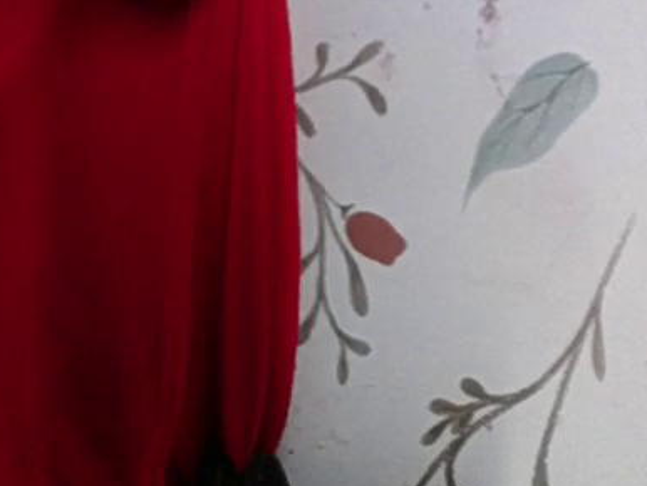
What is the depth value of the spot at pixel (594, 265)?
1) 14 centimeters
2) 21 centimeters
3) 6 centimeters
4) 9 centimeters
4)

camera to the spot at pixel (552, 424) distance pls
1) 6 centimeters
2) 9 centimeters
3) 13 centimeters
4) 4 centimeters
2)

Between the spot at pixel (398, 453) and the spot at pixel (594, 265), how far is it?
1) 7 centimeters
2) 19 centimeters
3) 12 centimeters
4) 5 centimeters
4)

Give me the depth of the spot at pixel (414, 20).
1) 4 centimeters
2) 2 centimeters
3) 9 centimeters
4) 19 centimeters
3)

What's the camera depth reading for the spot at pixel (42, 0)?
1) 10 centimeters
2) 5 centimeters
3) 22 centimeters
1)

